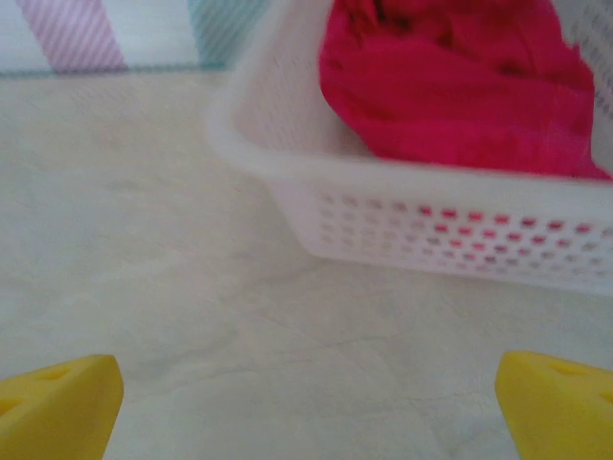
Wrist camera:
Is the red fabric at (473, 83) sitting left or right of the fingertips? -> Right
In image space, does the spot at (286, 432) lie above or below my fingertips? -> Below
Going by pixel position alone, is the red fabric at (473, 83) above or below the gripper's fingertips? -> Above
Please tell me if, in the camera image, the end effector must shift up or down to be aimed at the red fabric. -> Up
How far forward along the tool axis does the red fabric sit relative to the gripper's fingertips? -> Around 18.3 centimetres
